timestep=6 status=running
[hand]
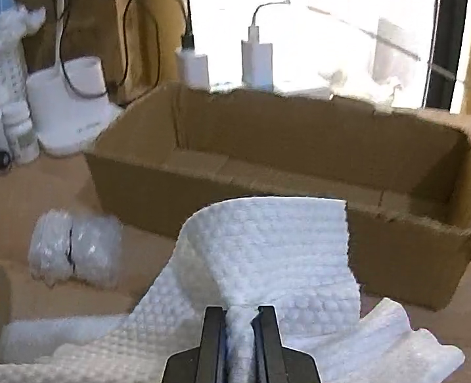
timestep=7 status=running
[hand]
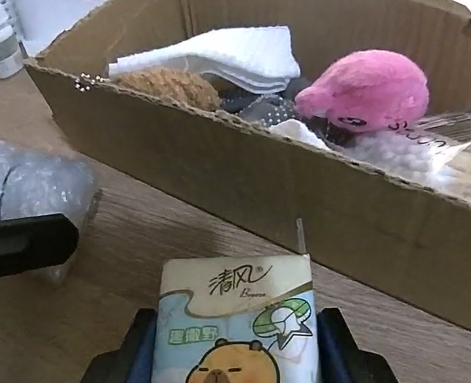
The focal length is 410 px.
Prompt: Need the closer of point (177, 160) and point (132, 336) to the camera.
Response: point (132, 336)

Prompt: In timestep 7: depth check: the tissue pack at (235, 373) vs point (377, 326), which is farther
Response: point (377, 326)

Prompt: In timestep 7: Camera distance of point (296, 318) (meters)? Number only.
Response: 0.104

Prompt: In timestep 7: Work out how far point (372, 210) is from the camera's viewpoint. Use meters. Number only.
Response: 0.108

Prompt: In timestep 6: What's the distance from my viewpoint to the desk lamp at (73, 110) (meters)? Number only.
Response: 0.421

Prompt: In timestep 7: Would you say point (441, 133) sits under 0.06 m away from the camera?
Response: nope

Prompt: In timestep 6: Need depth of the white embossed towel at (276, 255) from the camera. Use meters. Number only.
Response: 0.127

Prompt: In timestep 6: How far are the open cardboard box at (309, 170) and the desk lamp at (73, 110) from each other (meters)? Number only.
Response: 0.267

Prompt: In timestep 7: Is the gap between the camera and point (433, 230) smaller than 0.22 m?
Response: yep

